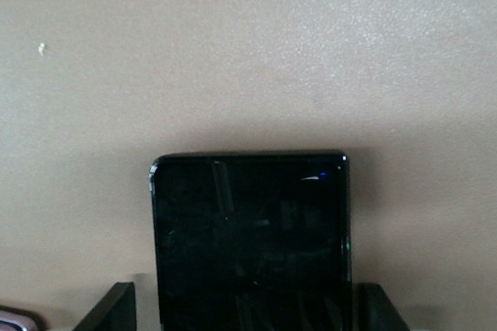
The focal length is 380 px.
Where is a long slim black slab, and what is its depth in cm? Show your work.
Position in the image: (250, 261)
Opposite edges: (157, 269), (350, 264)
Apparent size = √((350 - 157)² + (269 - 264)²) = 193 px
True size ≈ 6.6 cm
Depth = focal length · true size / apparent size = 380 · 6.6 / 193 = 13.0 cm
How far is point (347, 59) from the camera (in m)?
0.128
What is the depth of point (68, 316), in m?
0.158
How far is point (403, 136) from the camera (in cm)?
12.9
